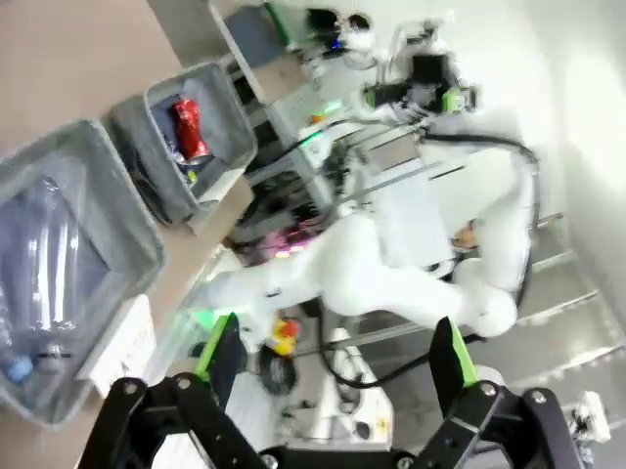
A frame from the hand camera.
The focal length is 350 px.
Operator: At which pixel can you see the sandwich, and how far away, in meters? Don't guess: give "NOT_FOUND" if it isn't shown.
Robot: NOT_FOUND
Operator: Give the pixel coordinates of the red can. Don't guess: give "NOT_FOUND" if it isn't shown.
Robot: (190, 124)
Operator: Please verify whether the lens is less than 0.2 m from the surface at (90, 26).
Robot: Nope
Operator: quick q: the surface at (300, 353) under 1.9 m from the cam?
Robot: Yep
